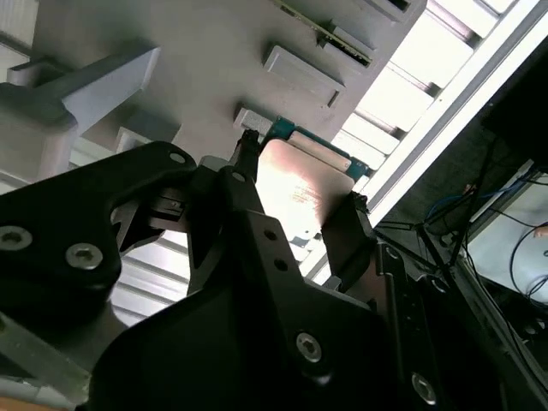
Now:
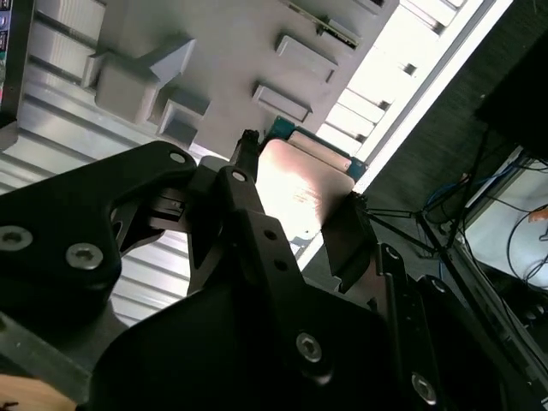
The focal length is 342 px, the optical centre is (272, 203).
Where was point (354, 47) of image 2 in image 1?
[366, 64]
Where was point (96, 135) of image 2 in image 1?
hidden
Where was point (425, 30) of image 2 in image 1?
[456, 42]
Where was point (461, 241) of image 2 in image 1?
[462, 254]
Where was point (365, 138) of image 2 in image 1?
[375, 171]
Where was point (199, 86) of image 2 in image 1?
[166, 106]
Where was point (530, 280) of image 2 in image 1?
[532, 295]
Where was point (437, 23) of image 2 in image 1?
[472, 33]
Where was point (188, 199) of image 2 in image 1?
on the gripper
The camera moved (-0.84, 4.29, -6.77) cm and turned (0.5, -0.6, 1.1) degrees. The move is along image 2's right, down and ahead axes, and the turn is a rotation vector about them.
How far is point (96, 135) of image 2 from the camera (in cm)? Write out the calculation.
In image 1: hidden, so can't triangulate
Depth ≈ 35.4 cm
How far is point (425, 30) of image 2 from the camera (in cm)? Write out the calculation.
In image 1: (456, 42)
Lens distortion: small
Corrected for the turn = (456, 42) rotated by (-0.5, 0.6, -1.1) degrees = (457, 41)
Parallax in x = 457 - 425 = 32 px
Pixels from centre = 457 - 272 = 185 px
Depth = (focal length × move right - pixels from centre × move ahead) / parallax = (342 × (-0.84) - 185 × (-6.77)) / 32 = (-287.28 - (-1252.45)) / 32 = 965.17 / 32 = 30.2 cm
